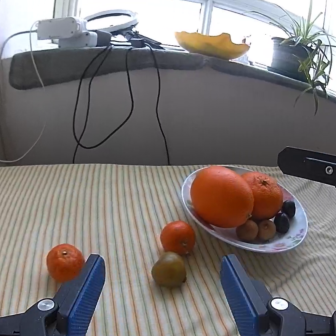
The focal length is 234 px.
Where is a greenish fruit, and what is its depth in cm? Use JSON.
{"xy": [168, 269], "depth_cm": 20.9}
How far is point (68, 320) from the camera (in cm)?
6.8
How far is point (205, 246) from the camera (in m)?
0.27
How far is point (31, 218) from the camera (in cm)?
26.6
